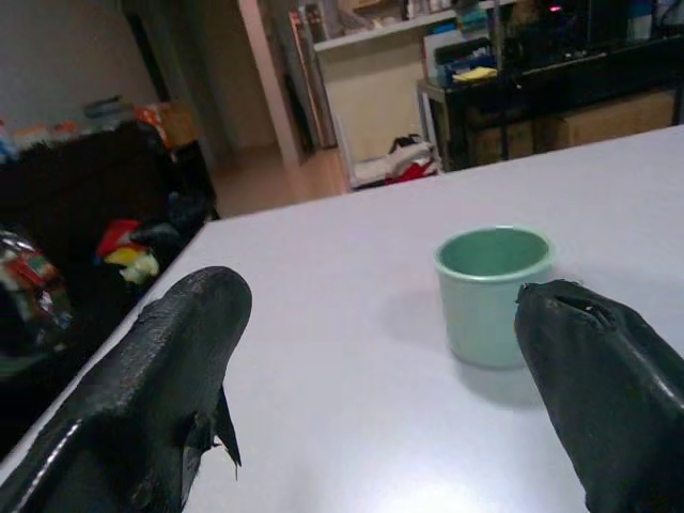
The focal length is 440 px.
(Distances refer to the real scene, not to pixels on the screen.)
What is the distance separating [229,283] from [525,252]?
28.1cm

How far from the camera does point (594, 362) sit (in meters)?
0.073

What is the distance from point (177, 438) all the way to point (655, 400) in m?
0.071

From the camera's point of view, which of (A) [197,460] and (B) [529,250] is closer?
(A) [197,460]

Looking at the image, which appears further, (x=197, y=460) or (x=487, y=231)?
(x=487, y=231)

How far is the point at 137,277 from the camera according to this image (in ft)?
3.944

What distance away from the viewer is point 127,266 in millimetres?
1311

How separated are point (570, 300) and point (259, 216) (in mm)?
688

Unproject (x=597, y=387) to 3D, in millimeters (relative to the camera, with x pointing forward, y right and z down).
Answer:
(72, 43, 22)

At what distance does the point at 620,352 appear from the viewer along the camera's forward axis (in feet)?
0.222

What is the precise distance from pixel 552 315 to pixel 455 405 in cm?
21.7

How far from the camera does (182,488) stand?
7.0cm

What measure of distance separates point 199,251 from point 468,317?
48.6 cm

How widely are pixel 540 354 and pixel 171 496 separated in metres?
0.073

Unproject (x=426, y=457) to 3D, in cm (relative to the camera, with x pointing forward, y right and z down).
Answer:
(25.3, 4.8, 11.8)

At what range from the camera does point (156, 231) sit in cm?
118.0

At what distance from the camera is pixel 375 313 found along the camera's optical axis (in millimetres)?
387

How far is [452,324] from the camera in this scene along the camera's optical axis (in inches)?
12.20

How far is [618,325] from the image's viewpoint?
0.230ft

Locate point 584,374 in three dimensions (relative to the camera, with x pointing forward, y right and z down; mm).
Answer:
(76, 42, 21)
